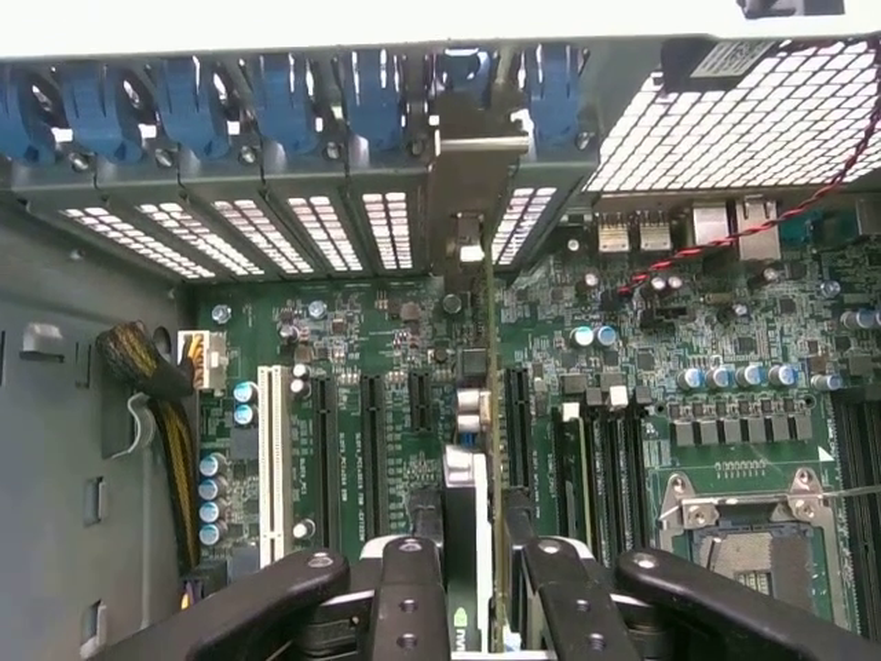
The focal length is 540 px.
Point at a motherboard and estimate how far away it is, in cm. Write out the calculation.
Pixel: (675, 413)
Opposite edges: (200, 420), (854, 432)
Apparent size = √((854 − 200)² + (432 − 420)²) = 654 px
True size ≈ 28.0 cm
Distance = focal length × true size / apparent size = 540 × 28.0 / 654 = 23.1 cm
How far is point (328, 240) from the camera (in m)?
0.184
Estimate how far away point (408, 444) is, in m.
0.229
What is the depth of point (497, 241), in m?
0.195
